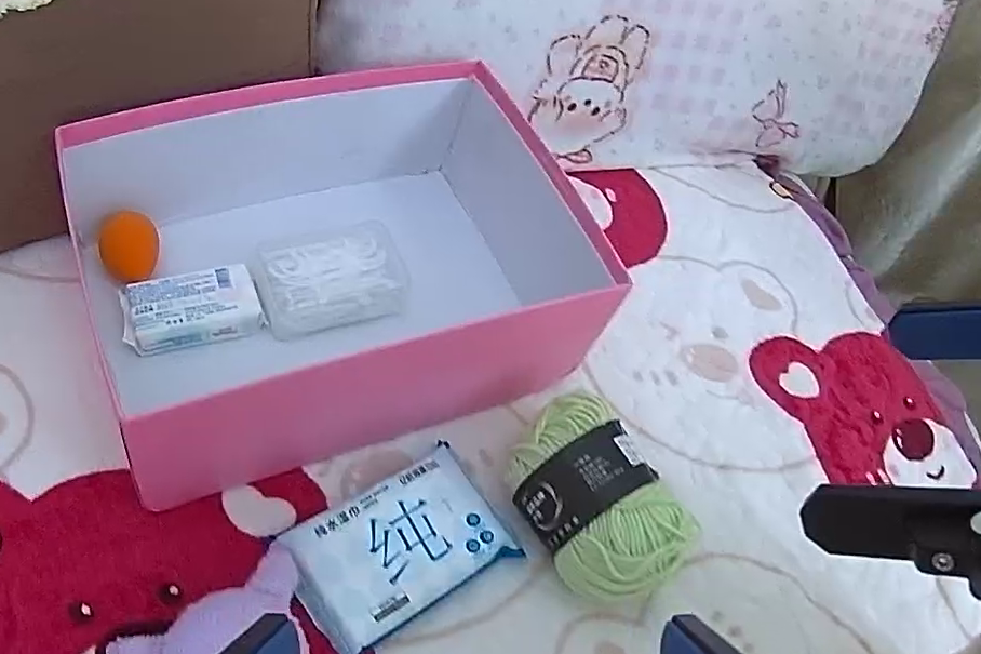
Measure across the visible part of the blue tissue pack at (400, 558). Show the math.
Physical span ≈ 7.3 cm
Endpoints: (361, 494), (429, 606)
Apparent span = √((429 − 361)² + (606 − 494)²) = 131 px
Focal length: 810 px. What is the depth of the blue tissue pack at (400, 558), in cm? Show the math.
Depth = focal length × physical span / apparent span = 810 × 7.3 / 131 = 45.1 cm
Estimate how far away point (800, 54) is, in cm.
62.0
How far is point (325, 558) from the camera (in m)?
0.43
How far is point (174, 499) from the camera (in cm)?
42.0
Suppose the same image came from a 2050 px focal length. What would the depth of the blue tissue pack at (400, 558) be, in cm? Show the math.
Depth = focal length × physical span / apparent span = 2050 × 7.3 / 131 = 114.2 cm
